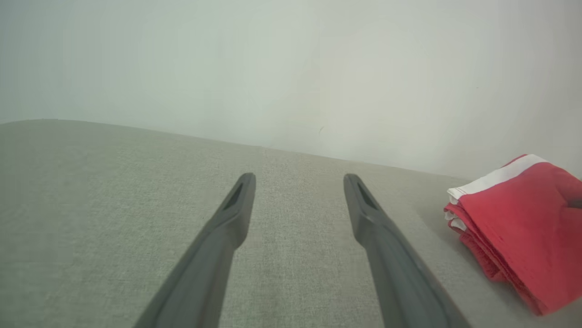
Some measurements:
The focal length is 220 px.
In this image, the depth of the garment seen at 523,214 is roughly 24.9 centimetres.
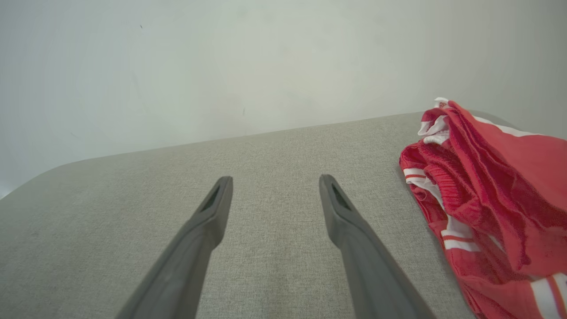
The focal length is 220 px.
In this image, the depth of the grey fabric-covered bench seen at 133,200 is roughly 31.0 centimetres.
